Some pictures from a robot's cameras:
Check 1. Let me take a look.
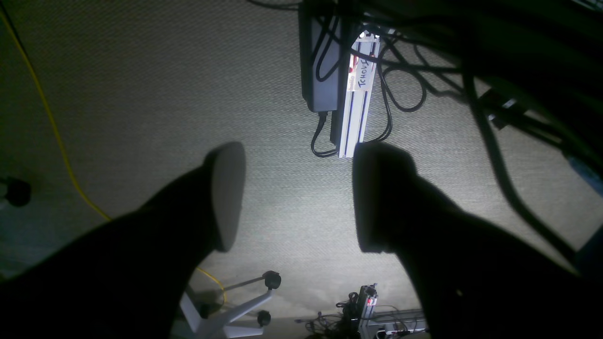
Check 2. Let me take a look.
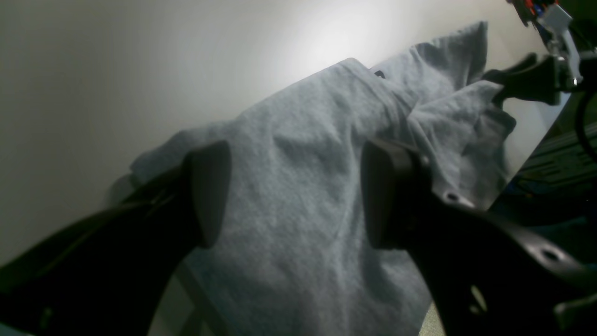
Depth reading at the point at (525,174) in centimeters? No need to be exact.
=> around 81cm
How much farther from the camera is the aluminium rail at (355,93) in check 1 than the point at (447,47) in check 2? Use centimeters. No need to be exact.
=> 19cm
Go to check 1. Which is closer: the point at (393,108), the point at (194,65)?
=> the point at (194,65)
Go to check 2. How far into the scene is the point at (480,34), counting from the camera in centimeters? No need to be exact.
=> around 38cm
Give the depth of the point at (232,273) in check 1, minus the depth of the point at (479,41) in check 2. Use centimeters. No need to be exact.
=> 75cm
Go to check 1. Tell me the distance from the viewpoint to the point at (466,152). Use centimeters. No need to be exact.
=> around 76cm
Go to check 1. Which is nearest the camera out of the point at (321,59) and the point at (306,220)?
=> the point at (321,59)
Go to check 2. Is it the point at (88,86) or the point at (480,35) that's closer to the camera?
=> the point at (88,86)
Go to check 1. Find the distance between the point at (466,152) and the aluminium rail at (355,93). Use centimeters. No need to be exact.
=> around 44cm
